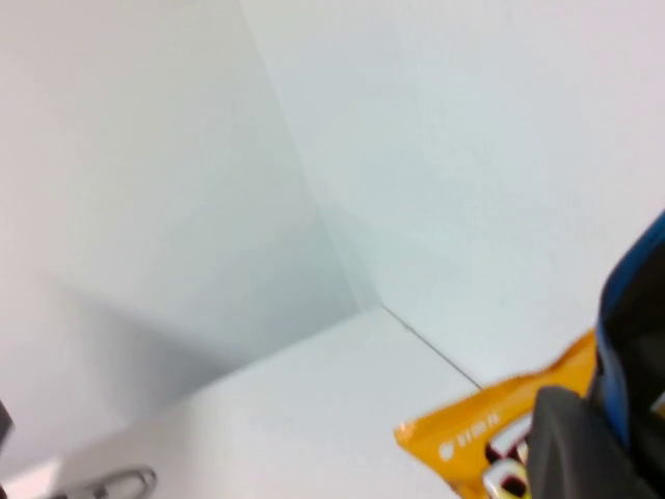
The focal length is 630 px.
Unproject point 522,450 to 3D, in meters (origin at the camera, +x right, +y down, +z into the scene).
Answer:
(0.110, 0.107, 0.364)

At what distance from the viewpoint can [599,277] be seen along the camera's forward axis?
1.544 feet

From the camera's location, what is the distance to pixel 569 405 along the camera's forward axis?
0.105 meters

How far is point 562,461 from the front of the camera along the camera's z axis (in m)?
0.096

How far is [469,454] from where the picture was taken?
379mm

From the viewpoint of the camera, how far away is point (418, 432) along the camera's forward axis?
15.93 inches

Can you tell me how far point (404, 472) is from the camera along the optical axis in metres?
0.722

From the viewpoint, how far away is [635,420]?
3.92 inches

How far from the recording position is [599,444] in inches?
3.65

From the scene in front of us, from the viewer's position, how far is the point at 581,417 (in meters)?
0.101
